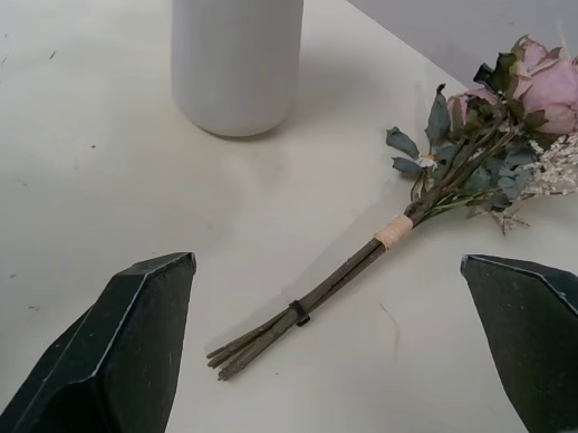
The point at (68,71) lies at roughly 11.9 in from the camera.
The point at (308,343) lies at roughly 9.9 in from the camera.
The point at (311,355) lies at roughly 9.8 in from the camera.
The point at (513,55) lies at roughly 12.1 in from the camera.
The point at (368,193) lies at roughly 12.1 in from the camera.
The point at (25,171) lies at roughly 10.4 in from the camera.
